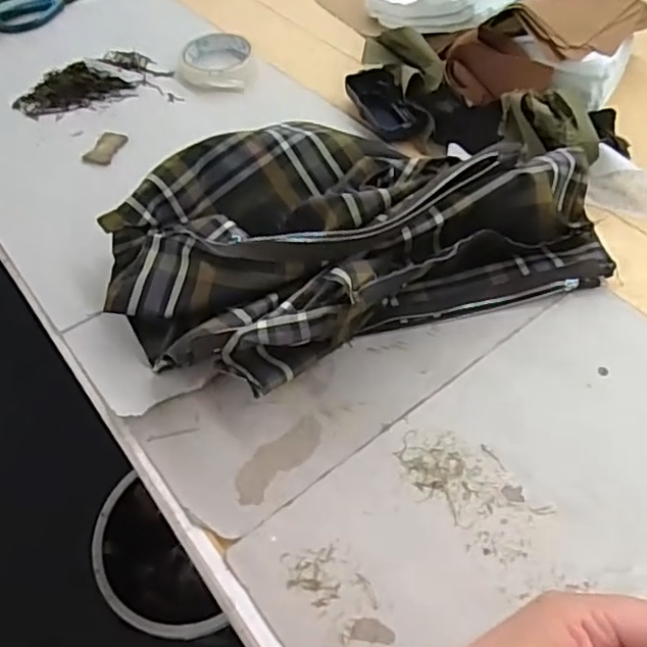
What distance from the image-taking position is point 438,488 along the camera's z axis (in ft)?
1.35

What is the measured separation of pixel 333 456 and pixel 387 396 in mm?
62

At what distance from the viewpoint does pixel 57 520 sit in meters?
1.62

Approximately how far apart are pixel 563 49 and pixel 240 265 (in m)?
0.38

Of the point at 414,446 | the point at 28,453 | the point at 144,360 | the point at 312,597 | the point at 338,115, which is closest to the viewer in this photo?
the point at 312,597

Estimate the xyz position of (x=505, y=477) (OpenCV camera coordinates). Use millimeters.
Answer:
(121, 102, 415)

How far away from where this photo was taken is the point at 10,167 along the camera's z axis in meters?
0.65

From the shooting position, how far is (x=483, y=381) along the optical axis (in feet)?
1.51

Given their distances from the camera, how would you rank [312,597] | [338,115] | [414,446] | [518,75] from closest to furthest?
[312,597], [414,446], [518,75], [338,115]

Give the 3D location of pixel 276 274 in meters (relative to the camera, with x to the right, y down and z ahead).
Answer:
(-0.035, -0.036, 0.455)

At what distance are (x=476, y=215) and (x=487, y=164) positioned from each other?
0.04 m

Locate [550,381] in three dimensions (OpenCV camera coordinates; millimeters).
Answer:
(168, 43, 460)

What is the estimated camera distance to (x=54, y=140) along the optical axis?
681 millimetres

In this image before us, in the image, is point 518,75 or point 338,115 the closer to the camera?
point 518,75

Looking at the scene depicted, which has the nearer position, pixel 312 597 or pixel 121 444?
pixel 312 597

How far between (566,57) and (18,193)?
548mm

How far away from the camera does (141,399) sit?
455mm

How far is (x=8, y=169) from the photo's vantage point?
0.65 meters

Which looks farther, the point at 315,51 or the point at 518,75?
the point at 315,51

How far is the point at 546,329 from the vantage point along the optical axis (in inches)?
19.19

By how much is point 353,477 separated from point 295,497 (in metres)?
0.04

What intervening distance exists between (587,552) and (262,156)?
0.39 m

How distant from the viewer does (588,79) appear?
1.939 feet
